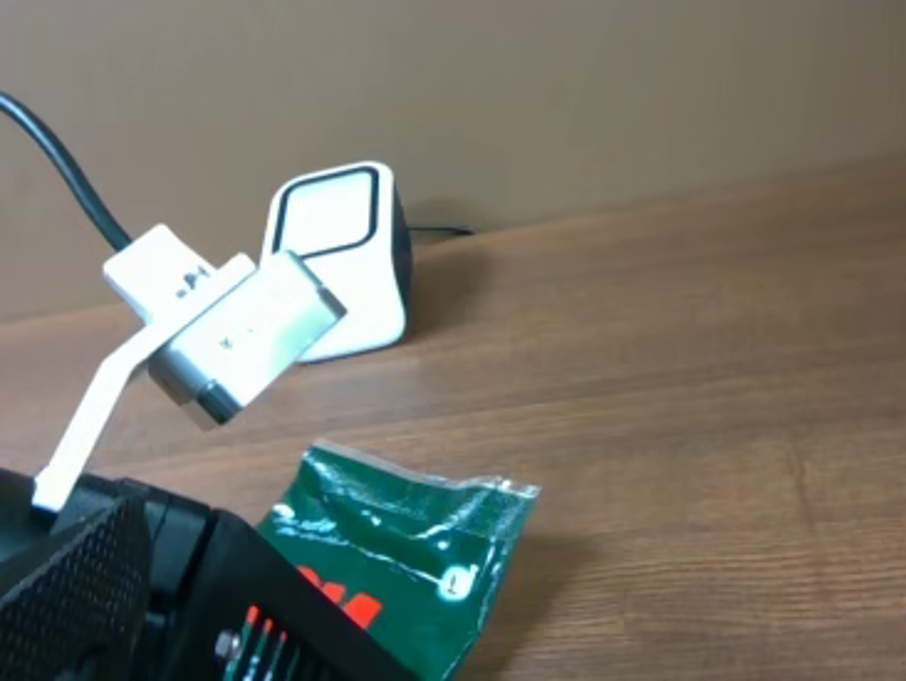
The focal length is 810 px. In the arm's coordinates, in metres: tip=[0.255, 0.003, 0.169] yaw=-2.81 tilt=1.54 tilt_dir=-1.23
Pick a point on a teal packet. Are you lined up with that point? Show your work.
Teal packet: pixel (399, 538)
Going straight down, the gripper lands: below the image
Error right in the image: about -0.096 m
Error up in the image: about 0.176 m
Image right, in the arm's axes = (cos(yaw), sin(yaw)) = (cos(-2.81), sin(-2.81)) = (-0.946, -0.326)
Image up, in the arm's axes = (-sin(yaw), cos(yaw)) = (0.326, -0.946)
Move = error right * image right + error up * image up = -0.096 * (-0.946, -0.326) + 0.176 * (0.326, -0.946) = (0.148, -0.135) m
Target = tip + move = (0.255, 0.003) + (0.148, -0.135) = (0.403, -0.132) m
Length of the move = sqrt(0.148^2 + (-0.135)^2) = 0.200 m
Lined up (within 0.02 m)? 0.200 >= 0.02, so no
